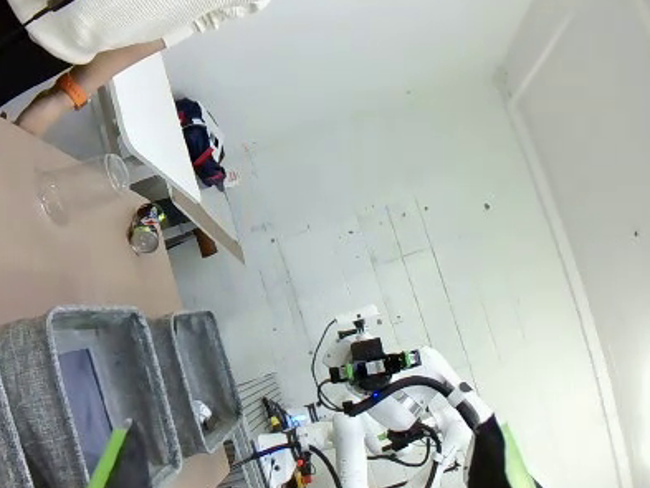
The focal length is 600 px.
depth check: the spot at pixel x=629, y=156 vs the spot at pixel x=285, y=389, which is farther The spot at pixel x=285, y=389, it's more distant.
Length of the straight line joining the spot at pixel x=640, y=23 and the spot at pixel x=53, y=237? Estimated: 225 cm.
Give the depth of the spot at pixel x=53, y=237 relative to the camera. Its depth is about 74 cm.
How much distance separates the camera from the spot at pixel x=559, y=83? Its depth is about 295 cm.
